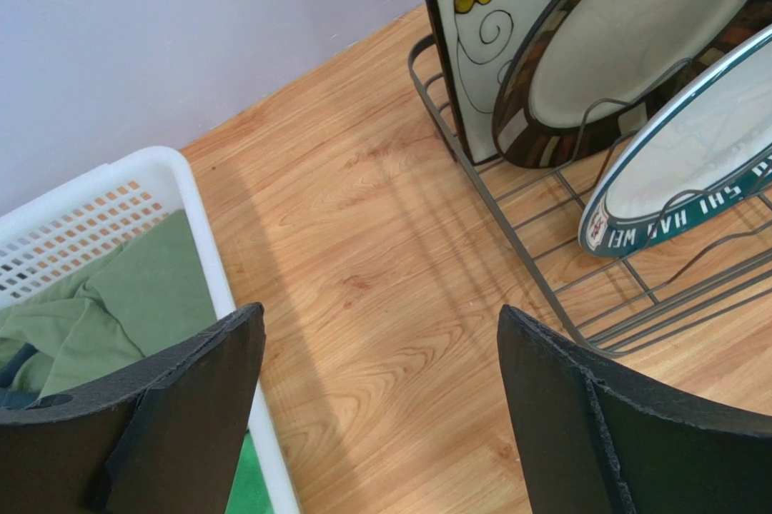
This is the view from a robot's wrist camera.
Can you tell how far the rack located at (657, 302) is from the camera (cm)? Format: JSON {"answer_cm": 33.4}
How big is the sideways gap from the hand to the green-rimmed round plate located at (745, 120), and which way (cm)? Format: JSON Use signs: + is right. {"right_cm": 23.1}
How far does the hand have to reach forward to get level with the green-rimmed round plate located at (745, 120) (cm)? Format: JSON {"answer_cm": 17.7}
How far in front of the tool tip does the white basket located at (47, 238) sit along the gripper's axis, ignoring sideways offset (cm)? Format: JSON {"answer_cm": 17.6}
